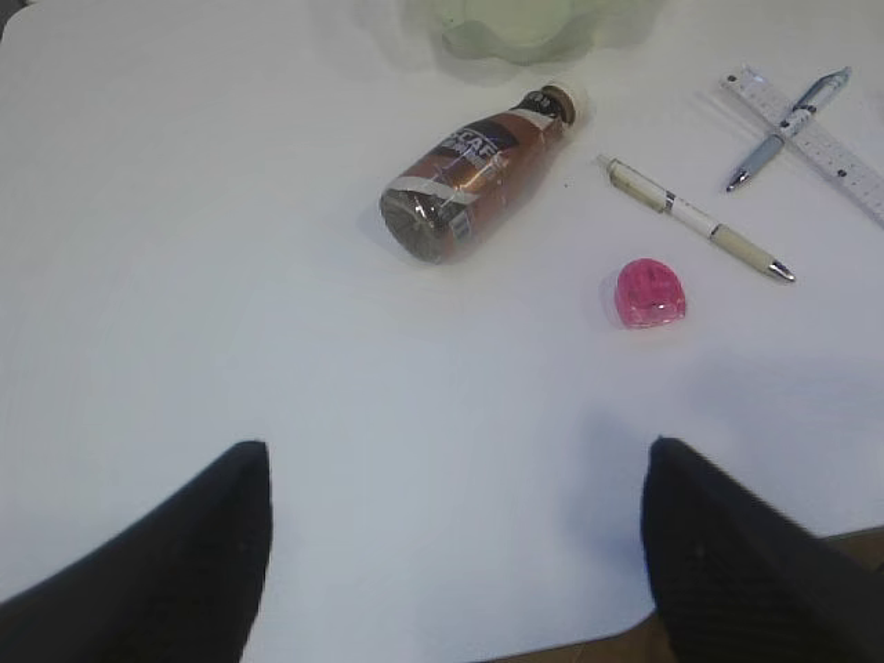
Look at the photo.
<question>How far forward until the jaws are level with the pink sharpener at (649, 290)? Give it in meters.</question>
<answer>About 0.282 m.</answer>
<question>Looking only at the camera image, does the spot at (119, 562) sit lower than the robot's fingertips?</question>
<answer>Yes.</answer>
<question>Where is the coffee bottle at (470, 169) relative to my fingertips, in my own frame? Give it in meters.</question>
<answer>That's 0.012 m to the right, 0.003 m up and 0.316 m forward.</answer>
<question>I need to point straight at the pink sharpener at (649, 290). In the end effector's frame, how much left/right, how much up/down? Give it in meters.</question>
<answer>To center the pink sharpener at (649, 290) on the tool axis, the gripper moves 0.119 m to the right and 0.063 m down.</answer>
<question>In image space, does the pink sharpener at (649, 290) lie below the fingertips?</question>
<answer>No.</answer>
